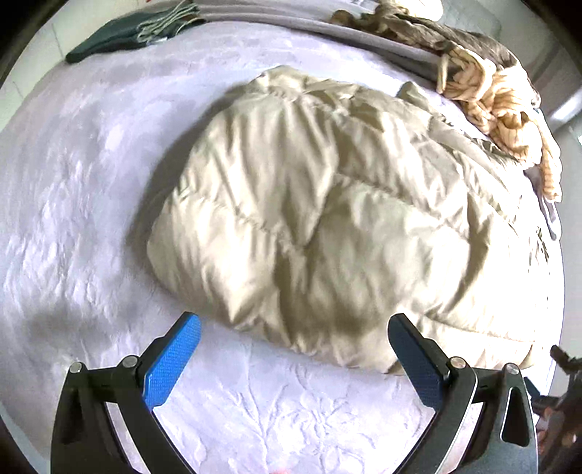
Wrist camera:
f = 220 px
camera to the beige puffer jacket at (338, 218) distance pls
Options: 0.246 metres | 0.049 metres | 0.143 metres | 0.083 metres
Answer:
0.143 metres
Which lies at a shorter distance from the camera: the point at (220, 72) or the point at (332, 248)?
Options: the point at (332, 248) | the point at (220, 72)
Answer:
the point at (332, 248)
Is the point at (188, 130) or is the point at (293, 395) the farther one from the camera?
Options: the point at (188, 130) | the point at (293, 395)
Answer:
the point at (188, 130)
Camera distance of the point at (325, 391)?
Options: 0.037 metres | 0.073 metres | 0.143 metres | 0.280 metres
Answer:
0.143 metres
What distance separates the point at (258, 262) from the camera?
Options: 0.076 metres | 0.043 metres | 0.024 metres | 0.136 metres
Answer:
0.136 metres
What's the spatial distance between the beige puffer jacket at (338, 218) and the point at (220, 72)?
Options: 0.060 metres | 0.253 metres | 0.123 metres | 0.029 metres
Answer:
0.253 metres
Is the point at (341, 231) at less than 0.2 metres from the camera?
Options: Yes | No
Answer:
Yes
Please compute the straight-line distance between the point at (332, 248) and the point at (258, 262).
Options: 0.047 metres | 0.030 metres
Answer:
0.047 metres
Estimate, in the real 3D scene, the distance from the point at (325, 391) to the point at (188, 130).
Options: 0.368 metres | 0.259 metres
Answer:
0.259 metres
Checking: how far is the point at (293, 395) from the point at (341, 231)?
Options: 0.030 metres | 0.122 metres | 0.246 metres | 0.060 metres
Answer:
0.122 metres
